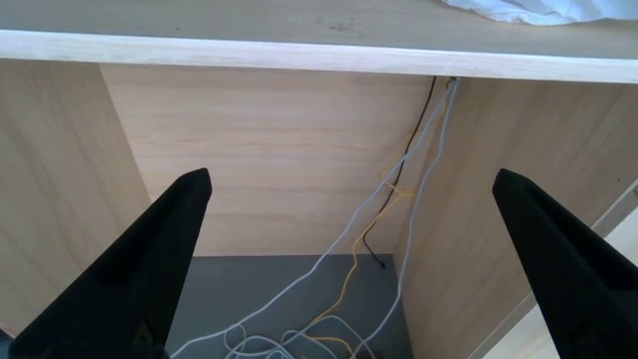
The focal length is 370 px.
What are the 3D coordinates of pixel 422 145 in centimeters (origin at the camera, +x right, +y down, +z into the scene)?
(26.0, -8.1, 91.0)

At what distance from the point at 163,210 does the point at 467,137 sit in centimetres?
73.7

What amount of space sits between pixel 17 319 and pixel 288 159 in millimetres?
607

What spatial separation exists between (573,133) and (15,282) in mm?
824

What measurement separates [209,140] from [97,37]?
67.6cm

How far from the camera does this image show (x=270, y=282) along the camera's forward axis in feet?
3.788

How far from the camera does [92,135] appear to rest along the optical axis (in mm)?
730

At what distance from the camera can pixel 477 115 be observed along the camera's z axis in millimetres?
710

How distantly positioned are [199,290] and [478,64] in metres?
1.094

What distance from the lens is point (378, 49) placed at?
9.38 inches

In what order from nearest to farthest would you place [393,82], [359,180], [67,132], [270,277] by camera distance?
[67,132]
[393,82]
[359,180]
[270,277]

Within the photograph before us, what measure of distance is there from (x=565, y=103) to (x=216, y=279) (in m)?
1.030

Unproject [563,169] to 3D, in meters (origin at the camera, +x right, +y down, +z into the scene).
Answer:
(0.338, -0.013, 0.493)

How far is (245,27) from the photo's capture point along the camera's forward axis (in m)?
0.254

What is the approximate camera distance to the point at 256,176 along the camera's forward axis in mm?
981

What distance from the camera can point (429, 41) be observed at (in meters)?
0.252

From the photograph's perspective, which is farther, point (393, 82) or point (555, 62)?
point (393, 82)

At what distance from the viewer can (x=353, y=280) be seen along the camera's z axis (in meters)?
1.165

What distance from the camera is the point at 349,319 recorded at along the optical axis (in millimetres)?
1086

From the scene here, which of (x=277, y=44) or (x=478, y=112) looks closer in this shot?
(x=277, y=44)

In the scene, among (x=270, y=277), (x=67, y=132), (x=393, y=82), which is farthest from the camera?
(x=270, y=277)

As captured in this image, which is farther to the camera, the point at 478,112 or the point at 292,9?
the point at 478,112

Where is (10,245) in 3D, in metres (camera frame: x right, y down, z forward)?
(-0.453, 0.097, 0.539)
